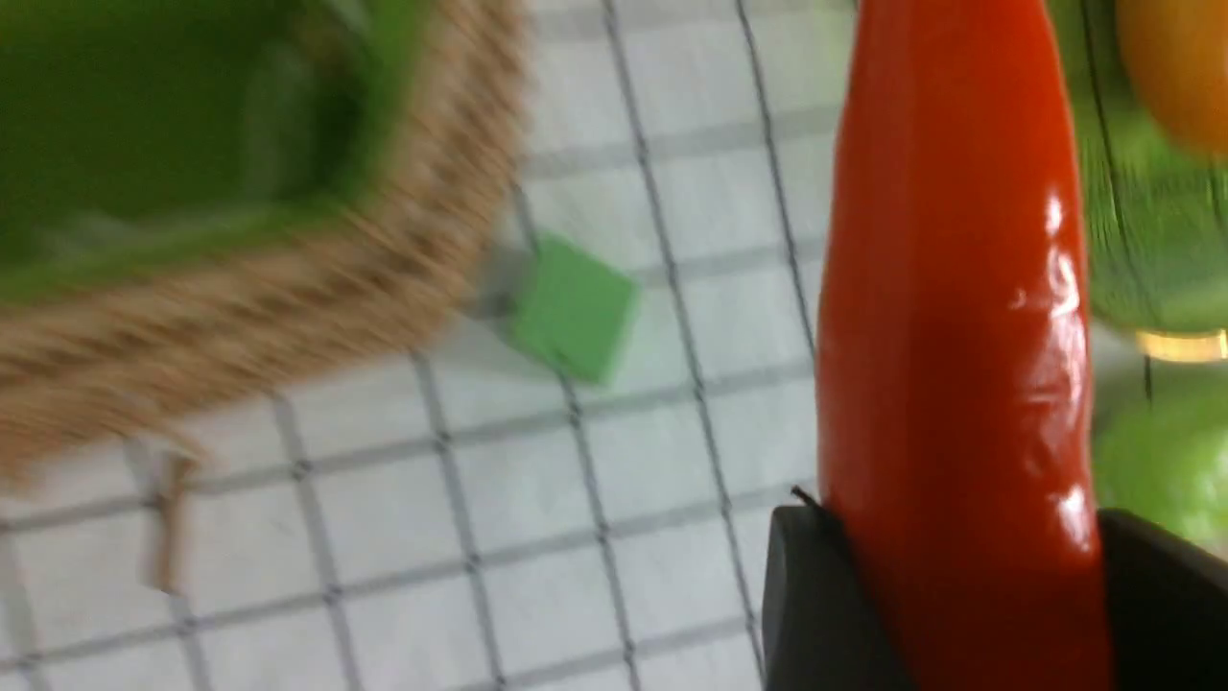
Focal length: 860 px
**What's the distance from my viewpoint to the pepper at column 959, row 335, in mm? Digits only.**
81

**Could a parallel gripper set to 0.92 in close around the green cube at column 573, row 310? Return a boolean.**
False

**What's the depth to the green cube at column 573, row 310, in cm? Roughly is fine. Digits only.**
27

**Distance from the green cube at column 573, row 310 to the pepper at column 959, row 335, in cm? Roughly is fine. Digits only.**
20

